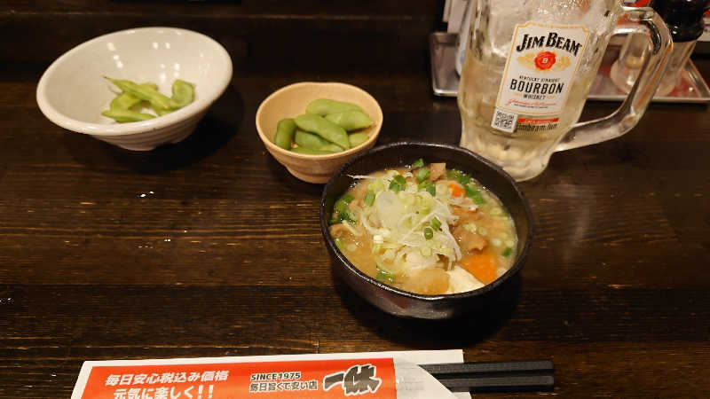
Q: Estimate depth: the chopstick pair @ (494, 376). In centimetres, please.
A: Roughly 33.7 cm.
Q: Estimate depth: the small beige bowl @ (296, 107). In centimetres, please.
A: Roughly 46.9 cm.
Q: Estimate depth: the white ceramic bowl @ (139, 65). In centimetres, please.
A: Roughly 50.8 cm.
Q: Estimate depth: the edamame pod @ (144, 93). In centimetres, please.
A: Roughly 48.0 cm.
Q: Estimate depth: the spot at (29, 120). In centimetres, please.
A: Roughly 49.3 cm.
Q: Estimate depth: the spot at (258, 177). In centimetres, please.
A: Roughly 45.0 cm.
